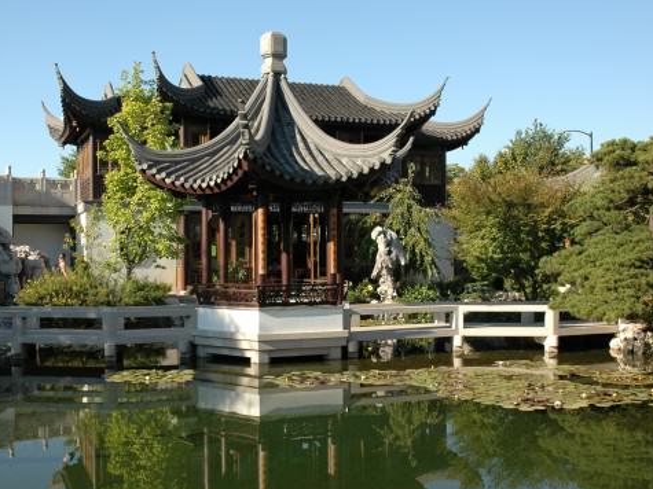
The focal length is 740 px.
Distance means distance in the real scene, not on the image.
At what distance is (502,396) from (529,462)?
2.57 metres

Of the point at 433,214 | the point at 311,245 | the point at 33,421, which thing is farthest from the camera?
the point at 433,214

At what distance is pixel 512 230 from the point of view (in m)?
17.5

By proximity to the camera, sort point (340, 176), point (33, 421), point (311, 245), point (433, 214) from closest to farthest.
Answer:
1. point (33, 421)
2. point (340, 176)
3. point (311, 245)
4. point (433, 214)

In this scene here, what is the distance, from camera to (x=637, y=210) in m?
13.8

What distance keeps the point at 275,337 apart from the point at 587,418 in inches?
199

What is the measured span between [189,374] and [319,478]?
5.23 meters

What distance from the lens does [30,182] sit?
21.7 meters

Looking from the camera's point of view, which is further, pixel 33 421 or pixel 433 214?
pixel 433 214

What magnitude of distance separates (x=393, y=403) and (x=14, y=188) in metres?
15.9

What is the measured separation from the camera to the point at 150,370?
37.9 feet

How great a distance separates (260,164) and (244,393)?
3.57 metres

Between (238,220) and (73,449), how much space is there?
13.0m

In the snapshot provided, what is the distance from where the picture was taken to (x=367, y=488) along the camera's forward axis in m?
5.96

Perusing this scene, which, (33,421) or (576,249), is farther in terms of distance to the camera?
(576,249)

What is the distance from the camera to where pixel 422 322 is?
15.1 metres

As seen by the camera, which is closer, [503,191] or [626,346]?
[626,346]

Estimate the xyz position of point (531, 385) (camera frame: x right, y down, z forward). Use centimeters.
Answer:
(280, 193, 1018)

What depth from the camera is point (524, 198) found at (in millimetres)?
17135

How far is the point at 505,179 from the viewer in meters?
17.8

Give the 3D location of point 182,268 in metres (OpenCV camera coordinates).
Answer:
(-3.87, 0.64, 19.67)

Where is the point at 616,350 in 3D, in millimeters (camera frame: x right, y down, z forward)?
(5444, 2004, 14060)

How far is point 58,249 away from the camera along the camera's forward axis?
79.6ft
